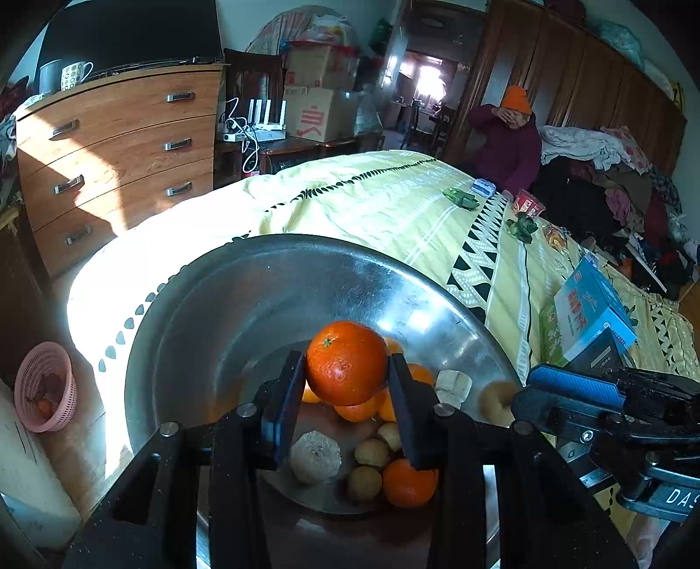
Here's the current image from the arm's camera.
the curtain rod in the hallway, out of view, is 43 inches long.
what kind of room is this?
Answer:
a cluttered bedroom
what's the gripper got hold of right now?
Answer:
it's holding an orange.
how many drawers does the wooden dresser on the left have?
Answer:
it has three drawers.
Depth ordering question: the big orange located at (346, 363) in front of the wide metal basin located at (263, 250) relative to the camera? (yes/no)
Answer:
yes
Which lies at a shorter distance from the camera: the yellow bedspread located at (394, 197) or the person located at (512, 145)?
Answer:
yellow bedspread
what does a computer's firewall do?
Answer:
it filters network traffic to block unwanted connections.
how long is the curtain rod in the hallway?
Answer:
the curtain rod is 43 inches long.
